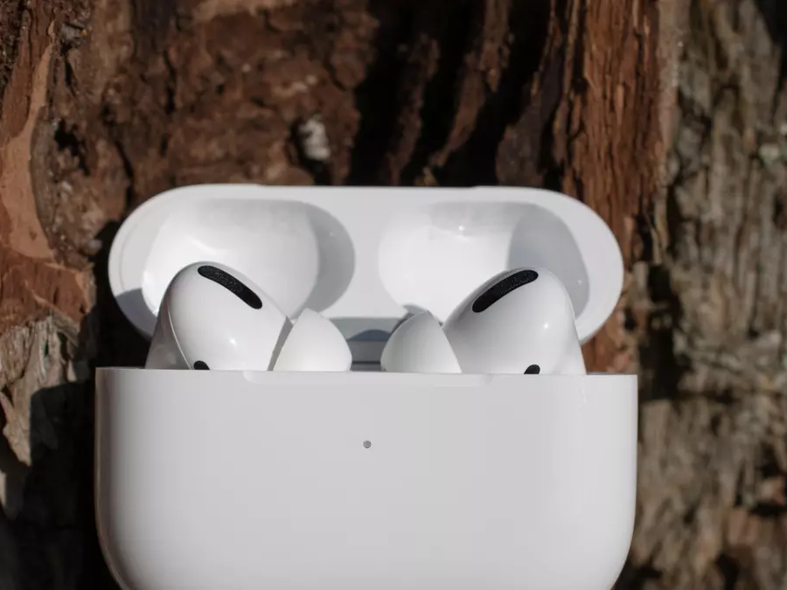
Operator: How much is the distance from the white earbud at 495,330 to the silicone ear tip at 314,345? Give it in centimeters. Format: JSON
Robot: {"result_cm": 2.1}
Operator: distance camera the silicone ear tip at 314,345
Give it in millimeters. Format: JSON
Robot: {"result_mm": 162}
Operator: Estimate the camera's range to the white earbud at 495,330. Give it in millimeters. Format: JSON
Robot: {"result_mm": 160}
